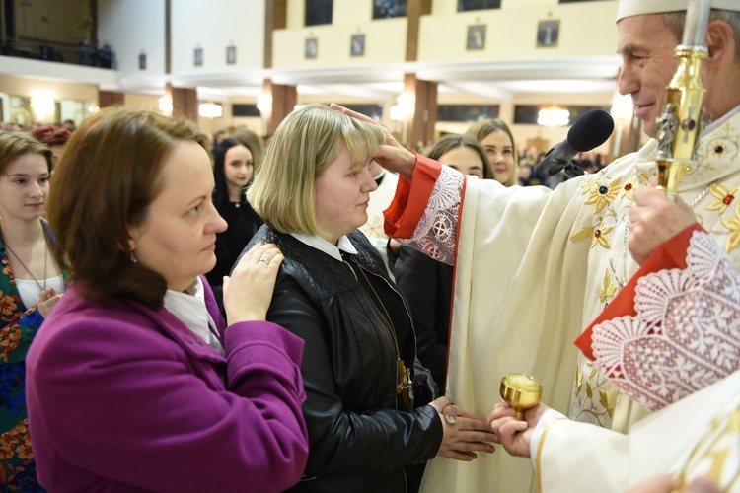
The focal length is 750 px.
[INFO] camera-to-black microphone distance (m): 1.35
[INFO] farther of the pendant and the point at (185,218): pendant
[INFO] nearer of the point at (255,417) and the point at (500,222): point at (255,417)
